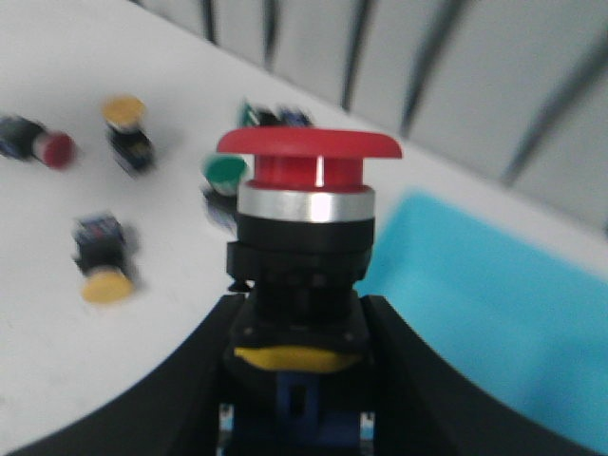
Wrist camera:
| farther object (the surface at 371,340 | the surface at 194,201) | The surface at 194,201. |
| closest to lens, the surface at 333,91 or the surface at 405,268 | The surface at 405,268. |
| the surface at 448,60 distance from lens | 44 cm. |
| the surface at 46,220 depth (from camera) | 44 cm. |
| depth of the surface at 156,200 | 47 cm. |
| Euclidean the surface at 371,340–the surface at 194,201 | 39 cm. |
